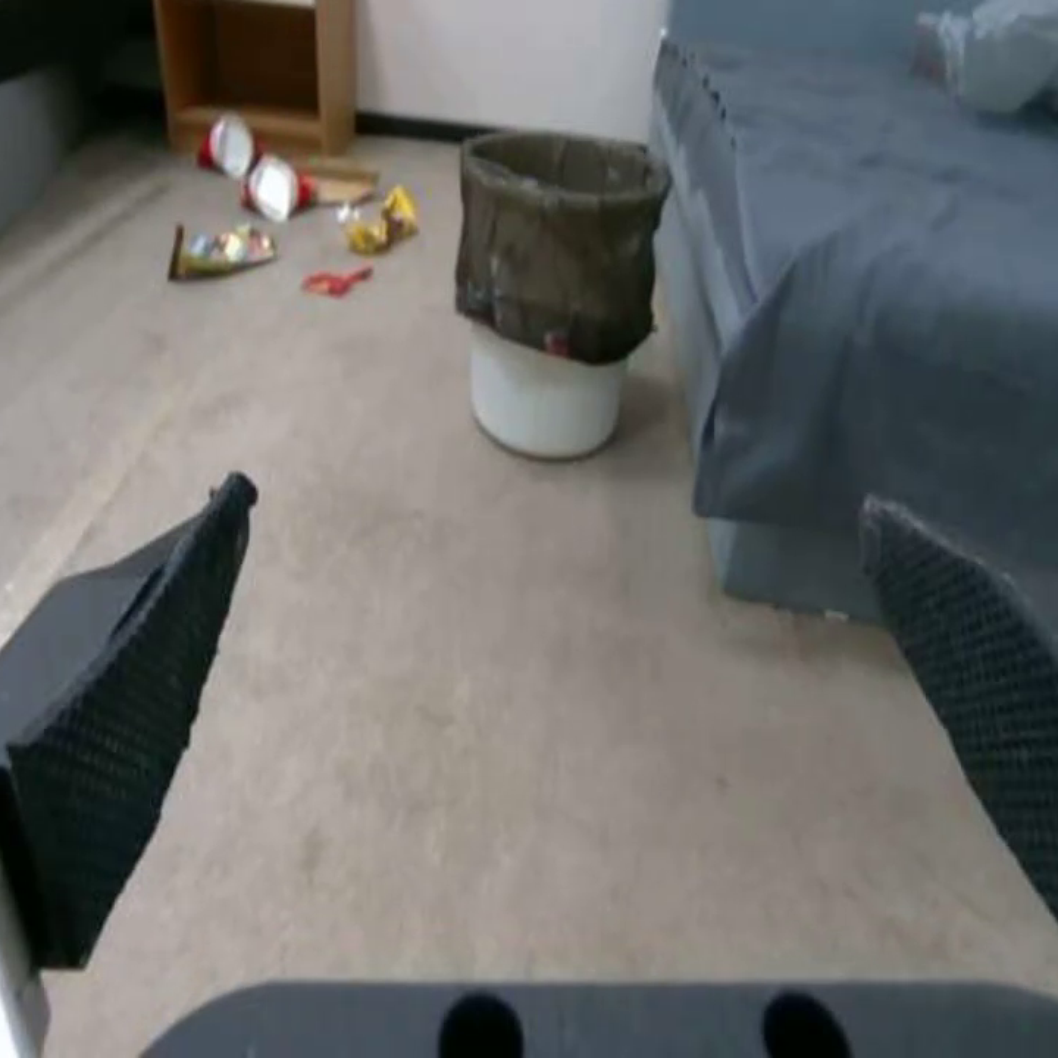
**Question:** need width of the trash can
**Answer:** 235 mm

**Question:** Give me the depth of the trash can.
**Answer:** 794 mm

